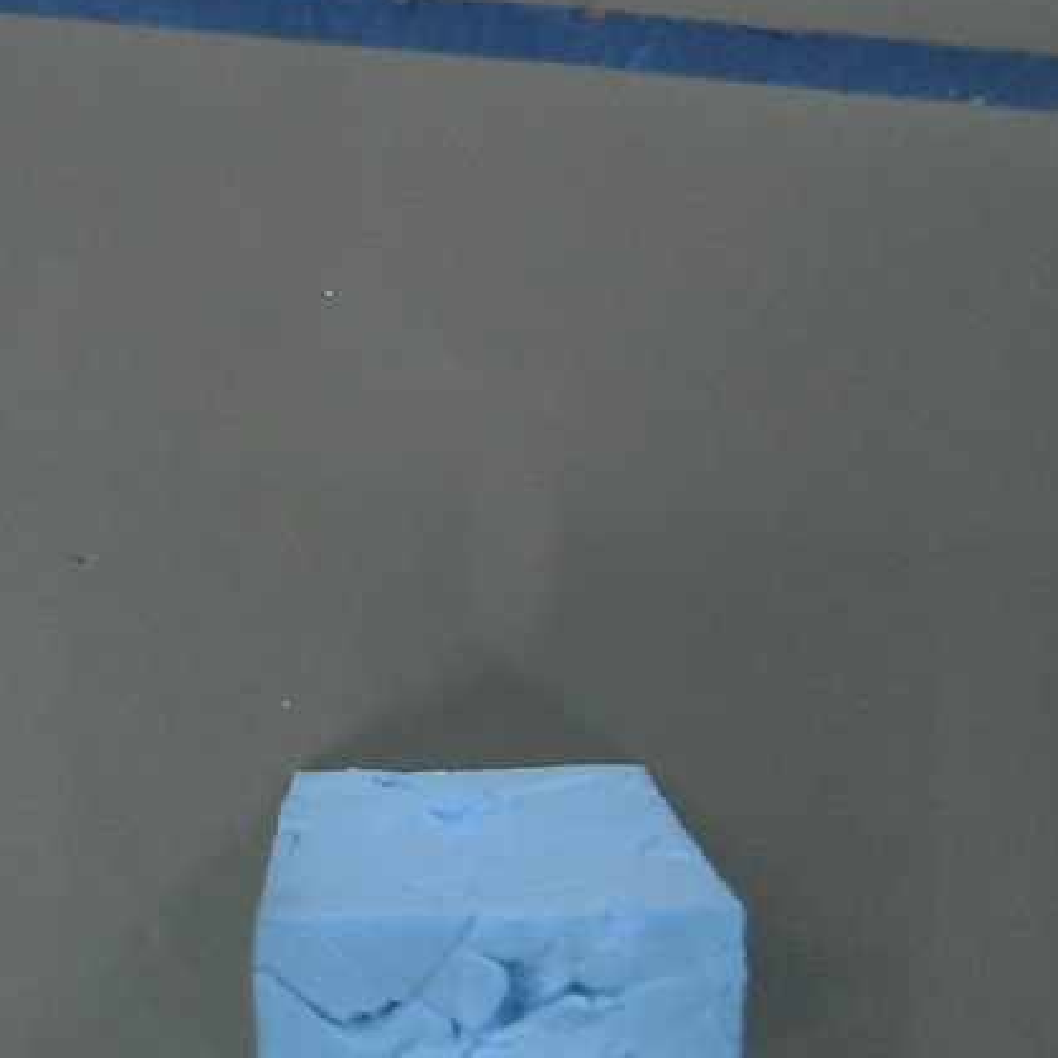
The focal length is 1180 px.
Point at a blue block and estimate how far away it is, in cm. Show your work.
Pixel: (530, 912)
Opposite edges: (259, 912), (742, 912)
Span in pixels = 742 - 259 = 483 px
Physical span: about 5.9 cm
Distance from the camera = focal length * physical span / span in pixels = 1180 * 5.9 / 483 = 14.4 cm
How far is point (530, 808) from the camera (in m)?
0.181
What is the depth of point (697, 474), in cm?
20.4
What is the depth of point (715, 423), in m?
0.204
